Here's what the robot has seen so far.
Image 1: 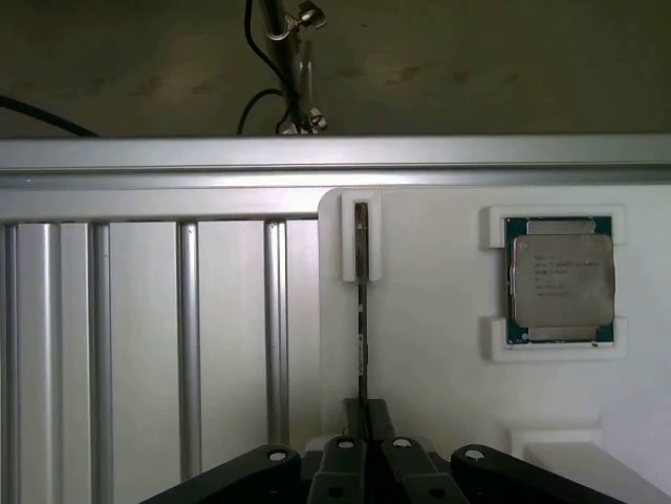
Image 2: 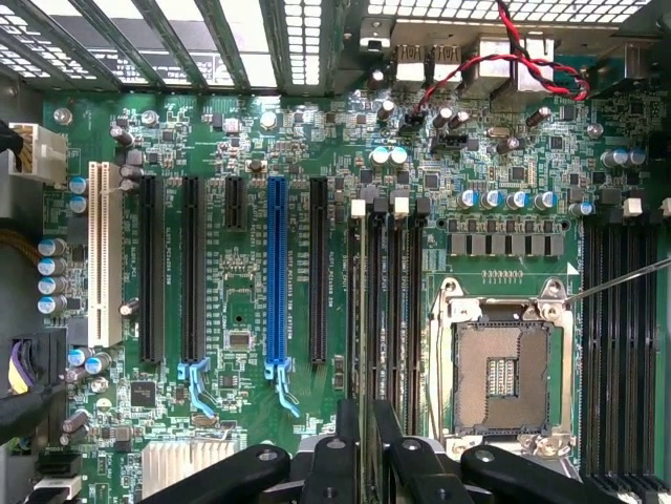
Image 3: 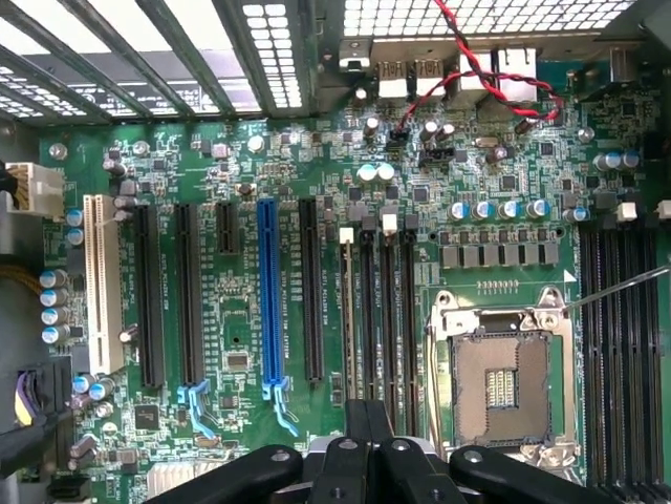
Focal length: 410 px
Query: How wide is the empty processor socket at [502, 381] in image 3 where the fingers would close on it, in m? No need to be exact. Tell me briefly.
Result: 0.05 m
